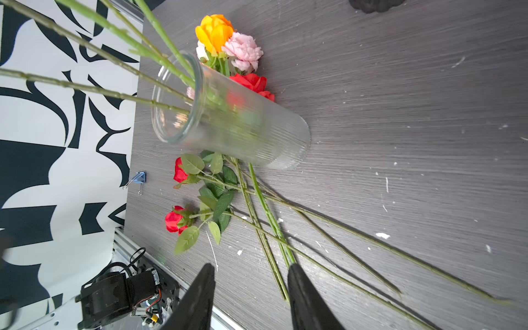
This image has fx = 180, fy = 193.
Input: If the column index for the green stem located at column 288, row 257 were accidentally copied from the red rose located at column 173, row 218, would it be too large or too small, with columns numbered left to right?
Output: too small
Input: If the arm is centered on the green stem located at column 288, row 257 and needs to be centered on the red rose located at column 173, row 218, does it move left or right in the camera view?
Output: left
